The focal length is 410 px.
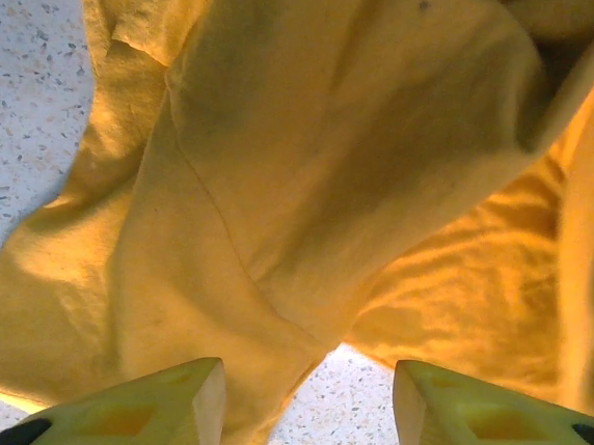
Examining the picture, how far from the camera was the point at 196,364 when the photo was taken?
85 mm

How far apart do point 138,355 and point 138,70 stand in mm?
127

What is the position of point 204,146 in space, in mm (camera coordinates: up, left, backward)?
(29, 36, -158)

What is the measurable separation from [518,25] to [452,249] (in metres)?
0.12

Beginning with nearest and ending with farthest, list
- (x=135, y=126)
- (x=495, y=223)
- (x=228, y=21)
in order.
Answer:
1. (x=228, y=21)
2. (x=135, y=126)
3. (x=495, y=223)

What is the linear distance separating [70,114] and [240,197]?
0.08 meters

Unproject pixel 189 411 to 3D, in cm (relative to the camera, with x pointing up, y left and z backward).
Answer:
(-3.2, 1.8, -6.8)

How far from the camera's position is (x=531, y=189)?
218 millimetres

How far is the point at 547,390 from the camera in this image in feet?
0.81

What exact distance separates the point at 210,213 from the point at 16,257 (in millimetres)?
90

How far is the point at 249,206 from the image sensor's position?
167 mm

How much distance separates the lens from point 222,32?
0.497ft

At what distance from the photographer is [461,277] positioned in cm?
23.3

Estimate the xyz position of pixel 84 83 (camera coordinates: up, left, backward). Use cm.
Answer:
(5.8, 8.8, -17.0)

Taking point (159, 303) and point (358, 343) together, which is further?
point (358, 343)

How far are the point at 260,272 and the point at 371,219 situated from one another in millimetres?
52

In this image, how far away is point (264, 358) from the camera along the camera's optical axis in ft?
0.63

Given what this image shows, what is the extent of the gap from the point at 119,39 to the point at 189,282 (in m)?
0.10

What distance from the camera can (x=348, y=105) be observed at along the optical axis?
167mm

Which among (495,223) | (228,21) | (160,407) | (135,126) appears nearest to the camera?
(160,407)

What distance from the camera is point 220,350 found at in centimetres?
18.8

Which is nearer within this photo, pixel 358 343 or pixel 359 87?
pixel 359 87

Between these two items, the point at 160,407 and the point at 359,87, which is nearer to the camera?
the point at 160,407
